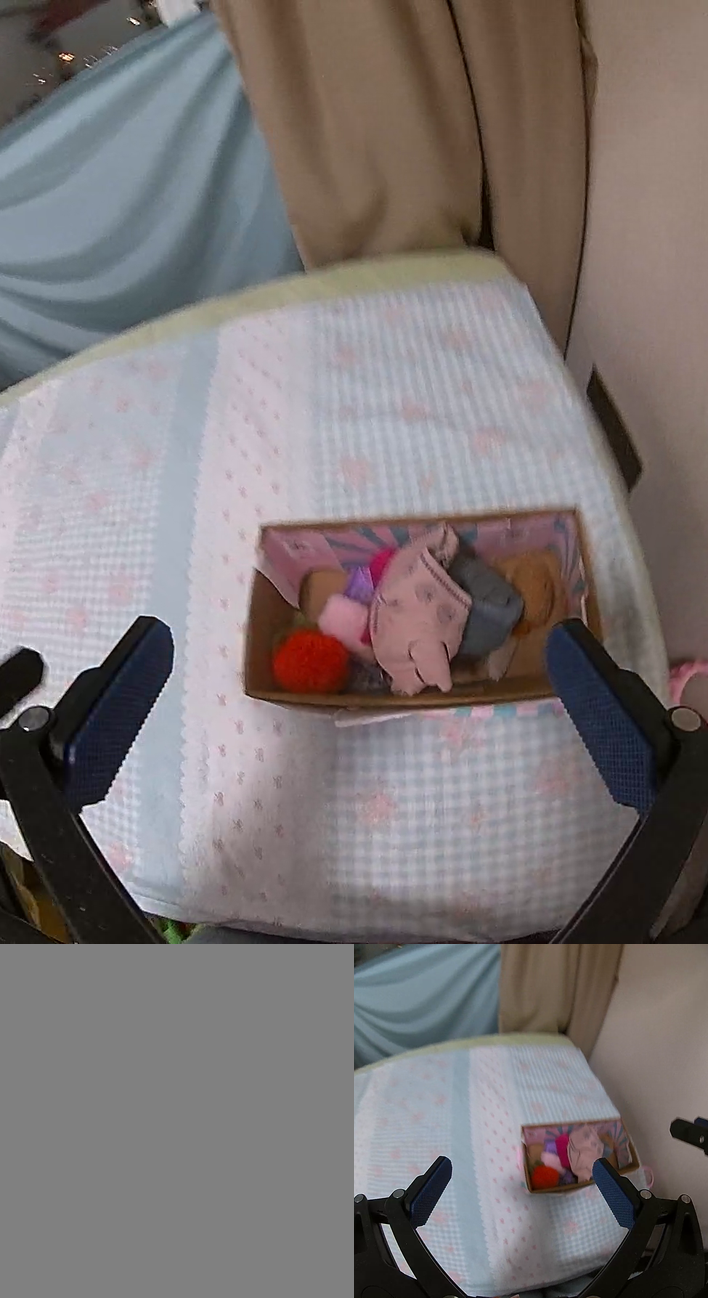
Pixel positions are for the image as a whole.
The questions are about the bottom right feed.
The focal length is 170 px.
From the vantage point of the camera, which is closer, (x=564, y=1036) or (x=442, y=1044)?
(x=442, y=1044)

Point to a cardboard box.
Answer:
[558, 1189]

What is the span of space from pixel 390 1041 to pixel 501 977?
870mm

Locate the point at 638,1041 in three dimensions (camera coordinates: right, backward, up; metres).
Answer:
(0.466, -0.557, 0.332)

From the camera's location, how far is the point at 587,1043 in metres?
0.875

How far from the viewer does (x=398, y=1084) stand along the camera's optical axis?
0.566 metres

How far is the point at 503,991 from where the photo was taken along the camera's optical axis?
609mm

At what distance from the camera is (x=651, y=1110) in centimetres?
58.0

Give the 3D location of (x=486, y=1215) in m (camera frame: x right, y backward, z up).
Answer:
(-0.117, -0.395, -0.260)

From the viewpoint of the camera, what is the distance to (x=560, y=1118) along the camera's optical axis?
1.884 ft

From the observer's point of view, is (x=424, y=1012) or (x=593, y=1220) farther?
(x=424, y=1012)

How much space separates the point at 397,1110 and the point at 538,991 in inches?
31.51

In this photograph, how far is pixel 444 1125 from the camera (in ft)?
1.682

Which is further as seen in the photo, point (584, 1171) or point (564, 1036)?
point (564, 1036)

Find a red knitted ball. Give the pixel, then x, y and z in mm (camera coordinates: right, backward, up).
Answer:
(545,1176), at (37, -402, -138)

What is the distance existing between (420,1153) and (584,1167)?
1.602 feet

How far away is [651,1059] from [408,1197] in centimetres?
76.8

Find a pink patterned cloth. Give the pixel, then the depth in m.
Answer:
(582, 1156), 0.396 m

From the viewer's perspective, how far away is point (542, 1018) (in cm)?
75.6

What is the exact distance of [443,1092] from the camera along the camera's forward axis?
1.885 feet
